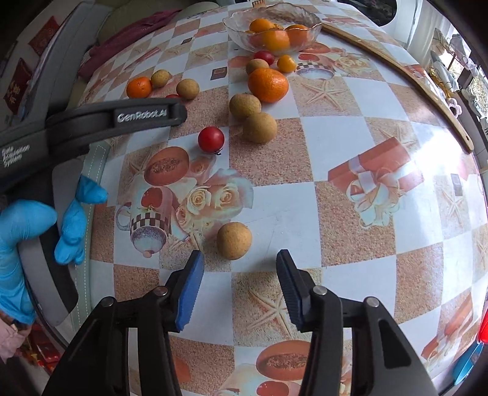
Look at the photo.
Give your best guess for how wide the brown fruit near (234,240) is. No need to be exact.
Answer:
Approximately 0.02 metres
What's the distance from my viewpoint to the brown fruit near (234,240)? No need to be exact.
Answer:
Approximately 0.12 metres
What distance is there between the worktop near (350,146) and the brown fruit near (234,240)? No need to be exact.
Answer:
Approximately 0.12 metres
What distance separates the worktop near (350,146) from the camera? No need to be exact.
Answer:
Approximately 0.13 metres
